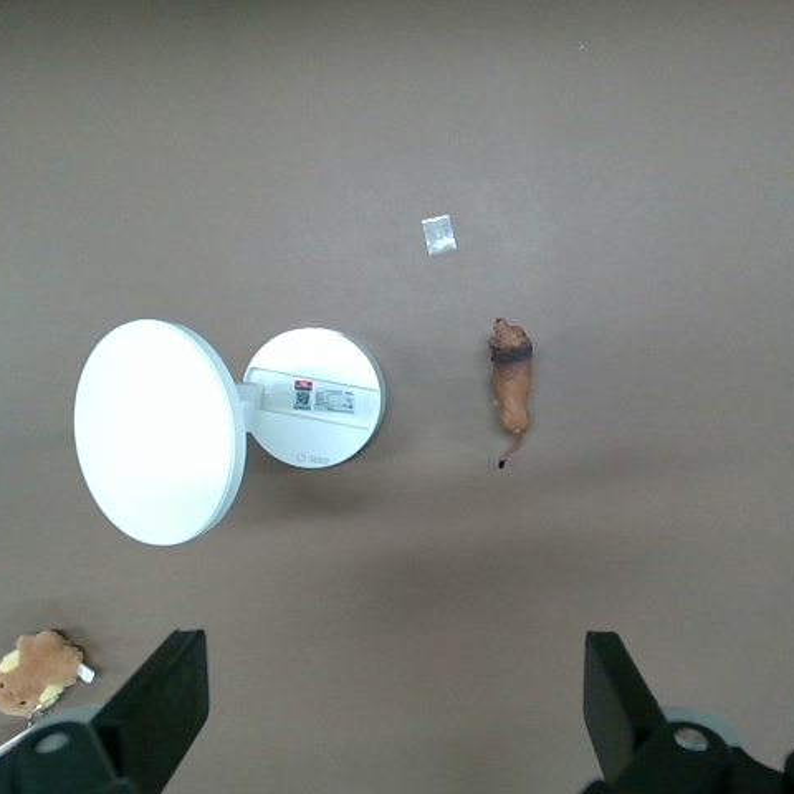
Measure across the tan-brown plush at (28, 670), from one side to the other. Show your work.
Real size ≈ 5.8 cm
Edge pixels: (10, 654), (57, 696)
Size in the image = sqrt((57 - 10)^2 + (696 - 654)^2) = 63 px
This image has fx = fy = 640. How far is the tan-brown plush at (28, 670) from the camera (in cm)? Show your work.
Depth = focal length * real size / size in the image = 640 * 5.8 / 63 = 58.9 cm
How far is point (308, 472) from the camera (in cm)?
58.5
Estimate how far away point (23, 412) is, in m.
0.59
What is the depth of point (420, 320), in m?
0.56
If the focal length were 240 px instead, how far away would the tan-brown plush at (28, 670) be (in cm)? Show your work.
Depth = focal length * real size / size in the image = 240 * 5.8 / 63 = 22.1 cm
